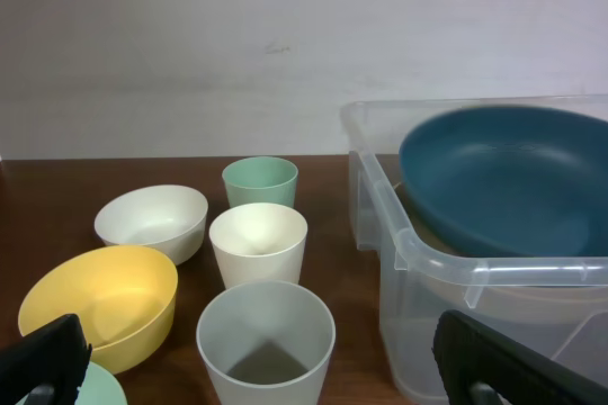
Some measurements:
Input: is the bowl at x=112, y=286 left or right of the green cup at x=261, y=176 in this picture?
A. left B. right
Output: A
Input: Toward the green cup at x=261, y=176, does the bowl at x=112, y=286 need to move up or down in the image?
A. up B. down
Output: A
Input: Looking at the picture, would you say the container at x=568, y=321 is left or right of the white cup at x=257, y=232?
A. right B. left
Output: A
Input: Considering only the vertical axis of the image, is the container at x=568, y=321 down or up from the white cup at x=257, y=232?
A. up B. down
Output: B
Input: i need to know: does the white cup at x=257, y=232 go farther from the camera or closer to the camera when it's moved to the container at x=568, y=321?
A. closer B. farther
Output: A
